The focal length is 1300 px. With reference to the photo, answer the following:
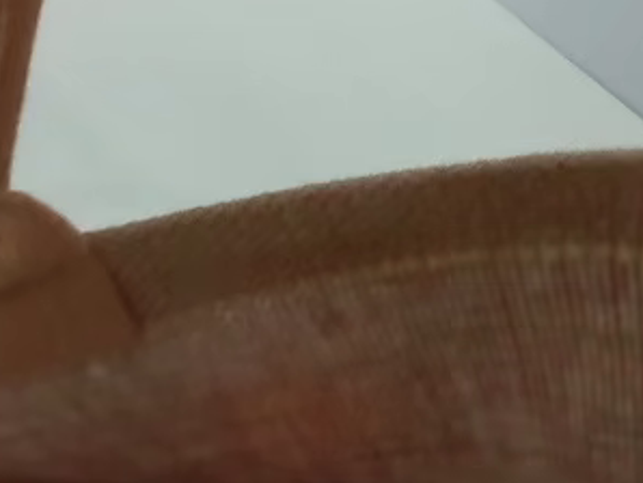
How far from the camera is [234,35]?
0.697m

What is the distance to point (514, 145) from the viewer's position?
2.041 ft

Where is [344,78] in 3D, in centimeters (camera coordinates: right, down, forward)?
(1.2, -8.3, 66.6)

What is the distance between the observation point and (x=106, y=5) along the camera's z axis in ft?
2.362

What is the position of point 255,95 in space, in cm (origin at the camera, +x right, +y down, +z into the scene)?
(-3.3, -7.3, 65.3)

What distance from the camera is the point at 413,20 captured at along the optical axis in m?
0.709

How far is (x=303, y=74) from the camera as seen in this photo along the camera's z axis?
0.667 meters

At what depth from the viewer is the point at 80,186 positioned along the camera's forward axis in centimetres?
59.3

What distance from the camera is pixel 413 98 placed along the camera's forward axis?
0.652m

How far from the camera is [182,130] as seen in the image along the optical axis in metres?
0.629

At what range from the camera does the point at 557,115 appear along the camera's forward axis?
2.106 feet

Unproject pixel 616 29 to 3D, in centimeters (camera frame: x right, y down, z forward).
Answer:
(13.8, -10.1, 63.3)
